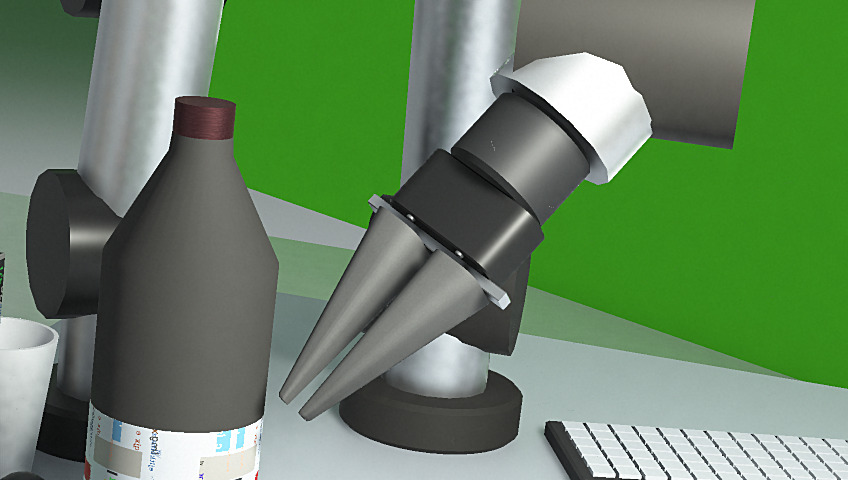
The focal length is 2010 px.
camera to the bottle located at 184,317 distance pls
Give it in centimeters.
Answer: 97 cm.
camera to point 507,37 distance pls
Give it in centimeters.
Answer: 139 cm.
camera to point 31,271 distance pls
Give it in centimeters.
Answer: 140 cm.
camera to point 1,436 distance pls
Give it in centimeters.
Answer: 130 cm.
